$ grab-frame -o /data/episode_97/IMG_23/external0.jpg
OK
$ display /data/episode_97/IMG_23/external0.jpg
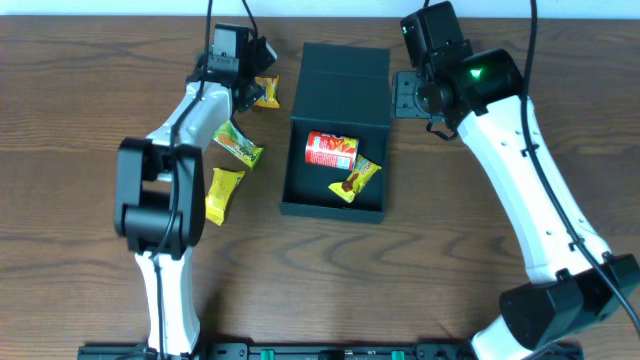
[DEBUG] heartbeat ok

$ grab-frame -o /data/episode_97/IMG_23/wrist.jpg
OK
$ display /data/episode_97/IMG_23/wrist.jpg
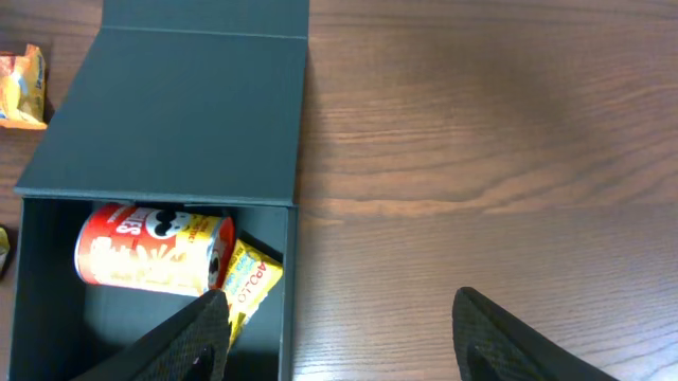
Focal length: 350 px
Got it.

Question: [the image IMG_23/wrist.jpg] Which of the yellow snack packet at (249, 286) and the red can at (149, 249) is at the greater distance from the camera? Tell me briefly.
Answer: The yellow snack packet is farther.

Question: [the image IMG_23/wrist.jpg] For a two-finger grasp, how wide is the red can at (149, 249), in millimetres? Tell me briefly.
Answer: It's about 63 mm across.

